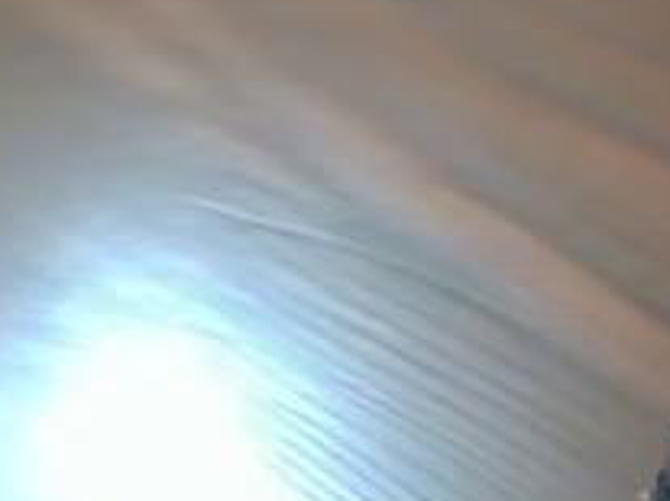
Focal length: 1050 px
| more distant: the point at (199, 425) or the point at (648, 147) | the point at (199, 425) |
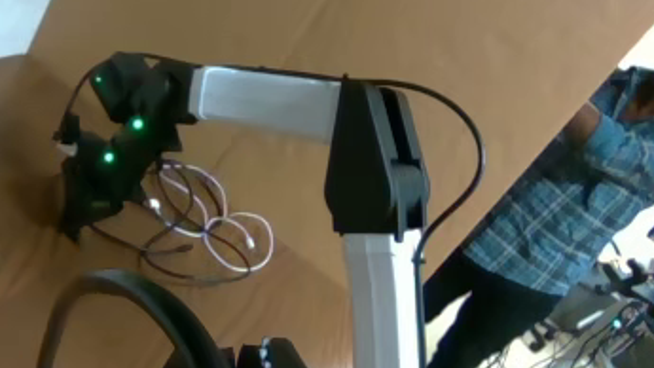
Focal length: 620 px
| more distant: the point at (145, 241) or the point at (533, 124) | the point at (533, 124) |
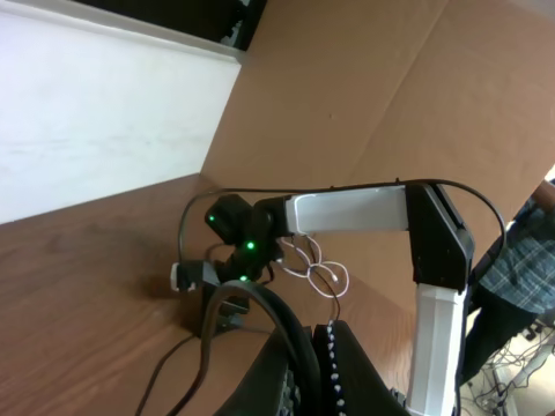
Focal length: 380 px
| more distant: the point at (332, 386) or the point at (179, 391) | the point at (179, 391) |
